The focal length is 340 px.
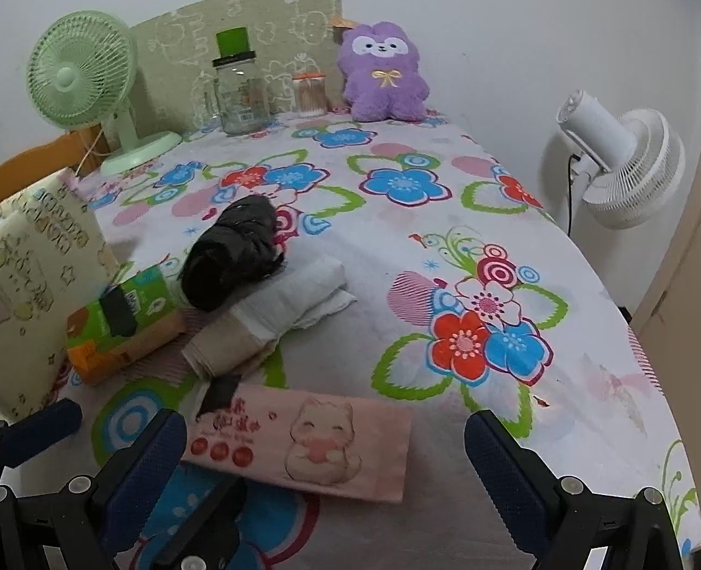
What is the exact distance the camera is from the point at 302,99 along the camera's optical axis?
52.6 centimetres

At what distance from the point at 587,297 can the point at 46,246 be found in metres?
0.340

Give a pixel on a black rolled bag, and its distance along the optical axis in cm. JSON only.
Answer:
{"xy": [232, 259], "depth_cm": 16.0}

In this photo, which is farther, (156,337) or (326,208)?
(326,208)

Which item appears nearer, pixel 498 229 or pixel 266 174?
pixel 498 229

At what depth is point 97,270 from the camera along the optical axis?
0.648 ft

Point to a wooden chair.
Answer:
(16, 177)

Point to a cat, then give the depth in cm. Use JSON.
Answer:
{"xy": [311, 443], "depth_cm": 11.3}

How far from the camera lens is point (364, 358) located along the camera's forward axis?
0.507 ft

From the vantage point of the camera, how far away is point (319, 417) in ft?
0.397

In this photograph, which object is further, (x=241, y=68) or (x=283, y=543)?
(x=241, y=68)

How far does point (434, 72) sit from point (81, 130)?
0.755m

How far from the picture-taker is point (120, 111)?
44.7 cm

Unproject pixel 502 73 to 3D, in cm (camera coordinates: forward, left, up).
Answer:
(54.6, -32.0, 44.2)

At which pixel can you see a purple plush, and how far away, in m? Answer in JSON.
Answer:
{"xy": [385, 73], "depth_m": 0.453}

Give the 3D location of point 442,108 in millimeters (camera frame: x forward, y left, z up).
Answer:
(606, -193, 362)

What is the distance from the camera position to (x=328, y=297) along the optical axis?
185 millimetres

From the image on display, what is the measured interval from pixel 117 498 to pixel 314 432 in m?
0.076

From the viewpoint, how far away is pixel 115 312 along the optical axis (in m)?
0.158

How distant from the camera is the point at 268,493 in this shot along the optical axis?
10.6 cm

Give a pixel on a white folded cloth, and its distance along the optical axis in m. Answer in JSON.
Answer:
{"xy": [297, 300], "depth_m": 0.172}

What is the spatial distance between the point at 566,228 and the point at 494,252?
549 millimetres

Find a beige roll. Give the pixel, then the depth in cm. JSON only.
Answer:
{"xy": [224, 350], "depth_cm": 14.8}
